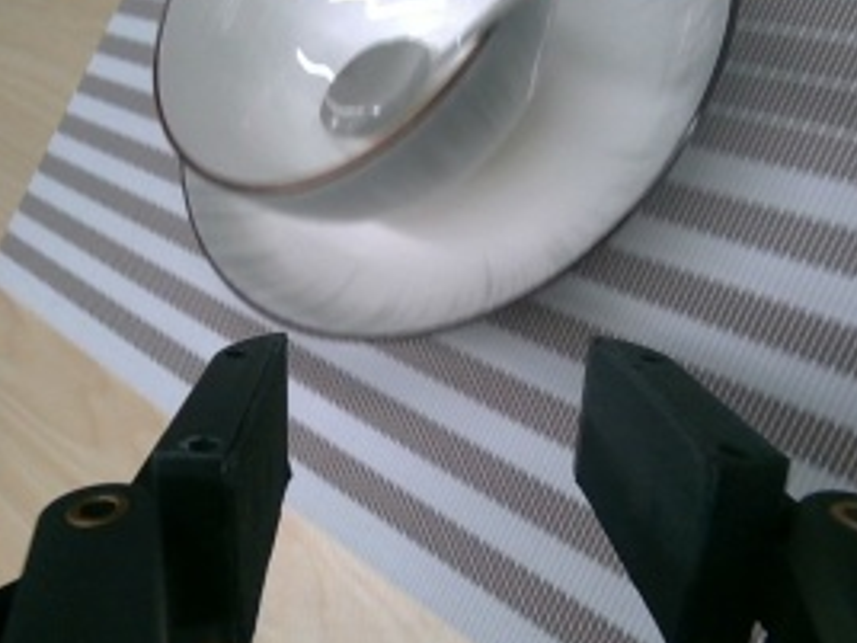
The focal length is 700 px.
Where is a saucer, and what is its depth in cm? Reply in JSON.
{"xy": [407, 270], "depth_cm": 21.8}
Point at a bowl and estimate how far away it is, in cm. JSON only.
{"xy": [270, 20], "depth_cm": 21.3}
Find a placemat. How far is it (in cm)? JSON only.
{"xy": [823, 263], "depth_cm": 17.0}
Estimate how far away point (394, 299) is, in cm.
21.0
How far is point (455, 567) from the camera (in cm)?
19.9
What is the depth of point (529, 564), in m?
0.189
